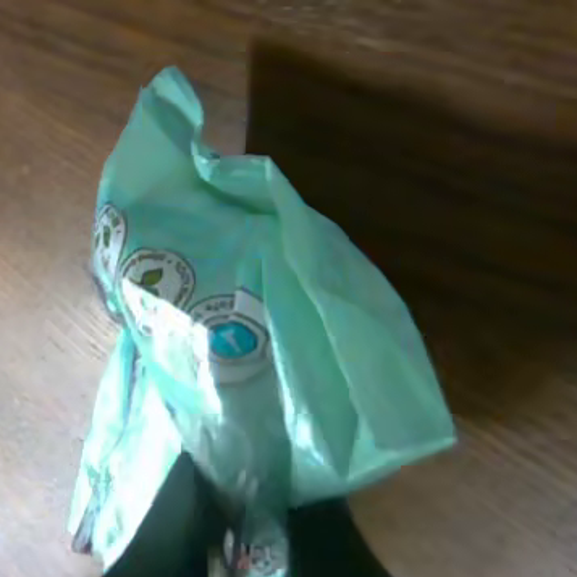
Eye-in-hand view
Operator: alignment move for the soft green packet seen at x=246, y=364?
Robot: 0.001 meters right and 0.034 meters up
